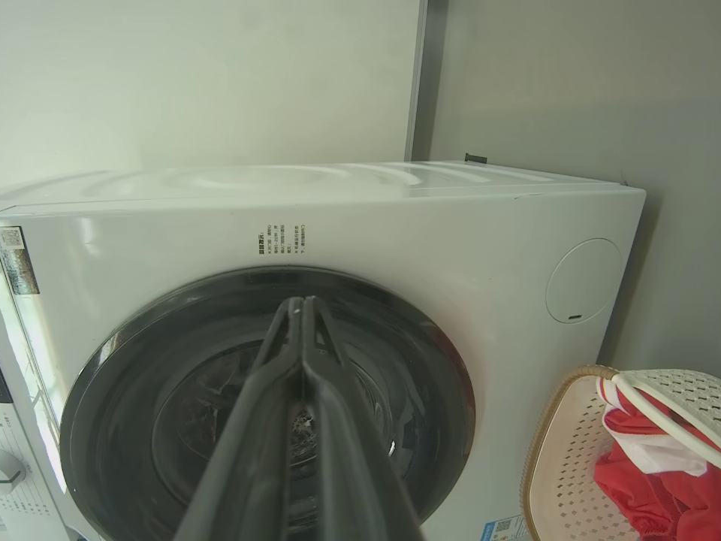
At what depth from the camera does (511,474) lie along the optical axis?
56.1 cm

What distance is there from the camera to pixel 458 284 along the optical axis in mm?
444

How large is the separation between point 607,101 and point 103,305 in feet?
2.271

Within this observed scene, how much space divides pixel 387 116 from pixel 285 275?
728 mm

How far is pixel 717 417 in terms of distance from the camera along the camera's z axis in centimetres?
34.1

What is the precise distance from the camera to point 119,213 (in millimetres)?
333

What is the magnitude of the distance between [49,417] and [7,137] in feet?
2.438

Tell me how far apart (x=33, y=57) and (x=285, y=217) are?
0.824 metres

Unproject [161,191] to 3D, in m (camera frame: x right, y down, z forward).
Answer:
(-0.236, -0.095, 0.423)

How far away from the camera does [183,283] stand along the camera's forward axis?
1.197ft

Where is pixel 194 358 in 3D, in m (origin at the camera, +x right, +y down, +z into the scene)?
(-0.186, 0.099, 0.394)

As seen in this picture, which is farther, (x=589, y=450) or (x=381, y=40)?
(x=381, y=40)

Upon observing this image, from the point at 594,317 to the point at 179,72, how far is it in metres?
0.922

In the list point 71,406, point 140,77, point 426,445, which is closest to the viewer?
point 71,406

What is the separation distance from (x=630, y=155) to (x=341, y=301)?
1.421ft

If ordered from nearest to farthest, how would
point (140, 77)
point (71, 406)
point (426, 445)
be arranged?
point (71, 406) → point (426, 445) → point (140, 77)

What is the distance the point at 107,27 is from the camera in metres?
0.755

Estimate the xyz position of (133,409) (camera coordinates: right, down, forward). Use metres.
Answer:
(-0.255, 0.156, 0.380)

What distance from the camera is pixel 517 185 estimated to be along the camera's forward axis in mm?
499

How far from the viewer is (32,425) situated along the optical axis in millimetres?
382

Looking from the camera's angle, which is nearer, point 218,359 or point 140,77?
point 218,359

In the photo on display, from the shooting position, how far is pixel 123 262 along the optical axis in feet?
1.130

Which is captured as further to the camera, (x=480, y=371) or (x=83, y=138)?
(x=83, y=138)
